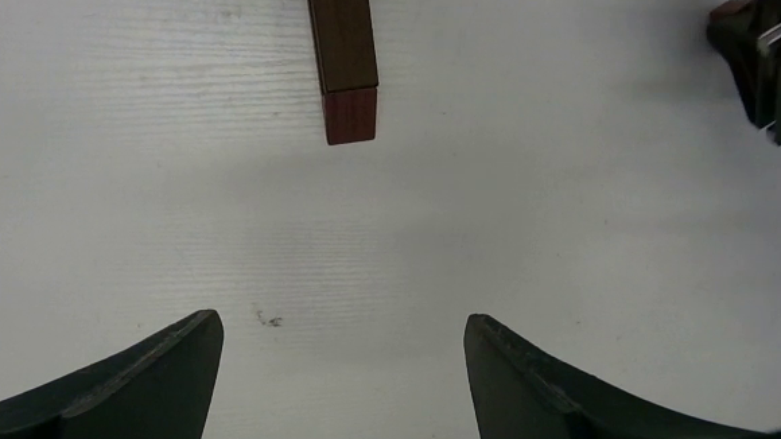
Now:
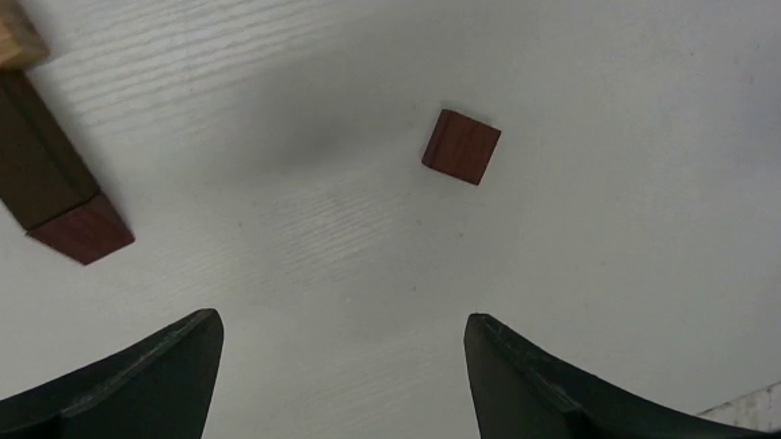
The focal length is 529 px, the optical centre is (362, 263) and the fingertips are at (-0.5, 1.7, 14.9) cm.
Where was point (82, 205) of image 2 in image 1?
[375, 87]
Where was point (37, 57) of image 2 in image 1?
out of view
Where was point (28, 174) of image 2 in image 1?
[352, 49]
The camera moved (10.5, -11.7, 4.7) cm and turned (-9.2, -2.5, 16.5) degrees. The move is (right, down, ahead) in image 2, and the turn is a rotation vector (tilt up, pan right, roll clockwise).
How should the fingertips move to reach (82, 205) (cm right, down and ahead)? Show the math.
Match in image 1: (375, 87)
Lens distortion: small
Corrected for the turn = (375, 87) rotated by (9.2, 2.5, -16.5) degrees = (333, -12)
Shift in x = 333 - 82 = 251 px
Pixels from centre = 333 - 362 = -29 px
Depth = (focal length * move right - pixels from centre * move ahead) / shift = (529 * 10.5 - (-29) * 4.7) / 251 = (5554.5 - (-136.3)) / 251 = 5690.8 / 251 = 22.7 cm
Right of the camera = (x - centre x) * depth / focal length = (82 - 362) * 22.7 / 529 = -12.0 cm
Down from the camera = (y - centre y) * depth / focal length = (205 - 263) * 22.7 / 529 = -2.5 cm
From the fingertips = (right, down, depth) - fingertips = (-12.0, -2.5, 22.7) - (-0.5, 1.7, 14.9) = (-11.5, -4.2, 7.8) cm
Between the fingers? no
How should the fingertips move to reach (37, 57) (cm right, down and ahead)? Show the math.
Match in image 1: out of view, so can't triangulate
Estimated depth ~ 21.7 cm
Right of the camera ~ -13.6 cm
Down from the camera ~ -8.6 cm
From the fingertips = (right, down, depth) - fingertips = (-13.6, -8.6, 21.7) - (-0.5, 1.7, 14.9) = (-13.1, -10.3, 6.8) cm
Between the fingers? no
